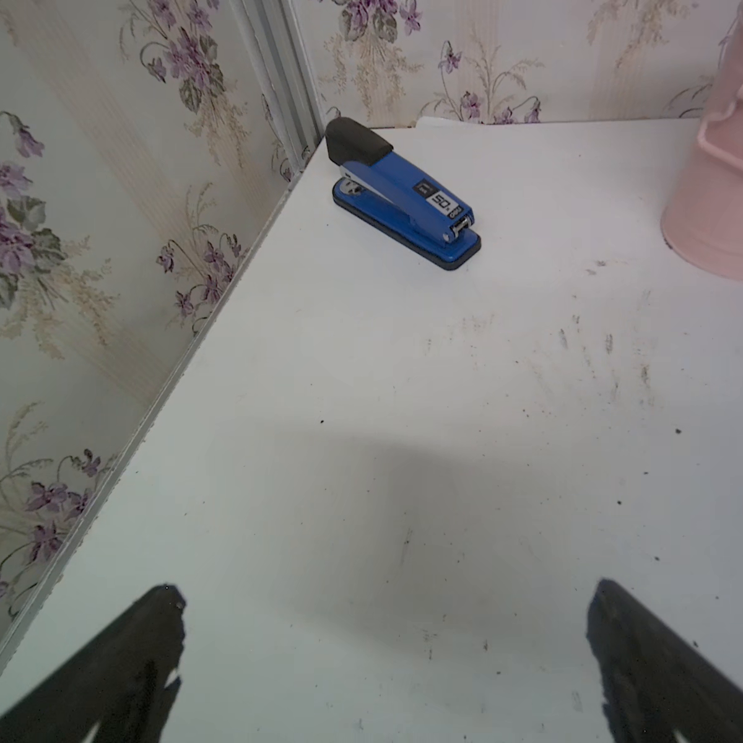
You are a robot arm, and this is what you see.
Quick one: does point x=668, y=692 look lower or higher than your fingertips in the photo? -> lower
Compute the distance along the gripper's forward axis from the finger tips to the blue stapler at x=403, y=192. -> about 0.249 m
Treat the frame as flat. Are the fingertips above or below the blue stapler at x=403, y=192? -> below
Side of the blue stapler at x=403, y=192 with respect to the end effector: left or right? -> right
